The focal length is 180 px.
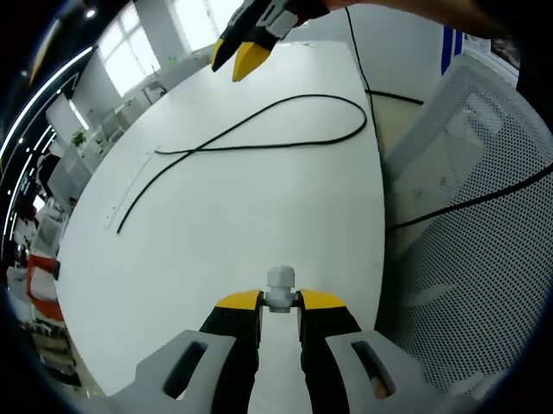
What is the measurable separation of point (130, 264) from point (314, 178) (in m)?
0.362

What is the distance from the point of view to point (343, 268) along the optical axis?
7.60 inches

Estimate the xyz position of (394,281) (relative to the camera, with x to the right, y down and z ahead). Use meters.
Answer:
(0.141, 0.089, 0.178)

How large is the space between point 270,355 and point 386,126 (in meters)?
1.860

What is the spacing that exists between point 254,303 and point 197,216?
0.722 feet

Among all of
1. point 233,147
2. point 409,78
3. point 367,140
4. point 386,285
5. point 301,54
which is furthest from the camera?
point 409,78

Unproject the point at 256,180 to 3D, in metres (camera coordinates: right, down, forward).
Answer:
(-0.036, -0.044, 0.287)

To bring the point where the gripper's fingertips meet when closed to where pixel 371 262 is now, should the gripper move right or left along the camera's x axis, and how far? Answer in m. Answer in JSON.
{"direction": "right", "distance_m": 0.106}

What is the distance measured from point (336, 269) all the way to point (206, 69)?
1.522 meters

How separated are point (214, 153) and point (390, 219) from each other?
1.117 ft

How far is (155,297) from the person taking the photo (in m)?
0.209

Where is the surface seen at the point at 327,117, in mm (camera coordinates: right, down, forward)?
(105, -195, 349)

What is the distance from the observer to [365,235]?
0.208 metres

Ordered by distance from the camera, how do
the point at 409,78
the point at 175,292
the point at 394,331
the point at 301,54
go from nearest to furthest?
the point at 394,331
the point at 175,292
the point at 301,54
the point at 409,78

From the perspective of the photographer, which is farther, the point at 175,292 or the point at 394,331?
the point at 175,292

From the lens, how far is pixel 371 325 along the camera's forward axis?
15.1cm

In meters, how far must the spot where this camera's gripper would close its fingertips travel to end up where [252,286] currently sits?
0.098

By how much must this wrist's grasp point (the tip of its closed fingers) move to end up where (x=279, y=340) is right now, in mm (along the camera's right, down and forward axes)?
(-3, 86, 47)

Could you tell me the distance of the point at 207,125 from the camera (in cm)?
42.9

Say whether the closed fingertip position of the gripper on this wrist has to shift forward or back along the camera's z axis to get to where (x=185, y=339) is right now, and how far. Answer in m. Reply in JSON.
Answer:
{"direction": "back", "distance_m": 0.068}

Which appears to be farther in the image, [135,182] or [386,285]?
[135,182]

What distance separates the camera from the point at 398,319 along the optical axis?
14.7 cm

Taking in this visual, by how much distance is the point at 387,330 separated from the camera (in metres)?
0.151

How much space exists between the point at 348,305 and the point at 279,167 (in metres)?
0.225

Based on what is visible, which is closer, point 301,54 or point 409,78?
point 301,54

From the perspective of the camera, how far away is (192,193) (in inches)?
11.84

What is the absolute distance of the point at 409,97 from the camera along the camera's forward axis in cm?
150.7
